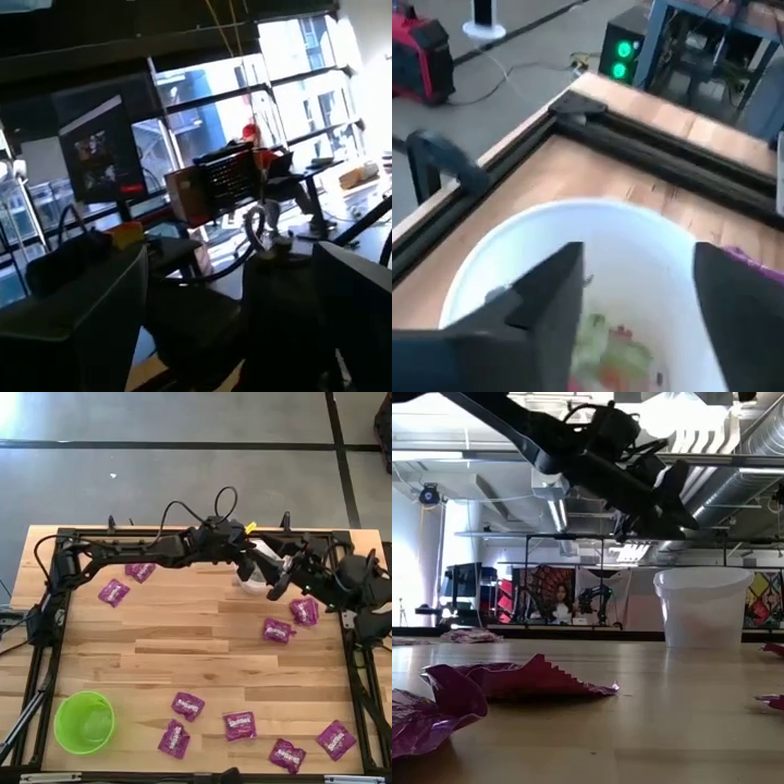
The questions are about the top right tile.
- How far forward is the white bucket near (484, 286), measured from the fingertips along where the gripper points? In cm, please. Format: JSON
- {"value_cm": 6.4}
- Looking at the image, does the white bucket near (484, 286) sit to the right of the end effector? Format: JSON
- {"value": false}
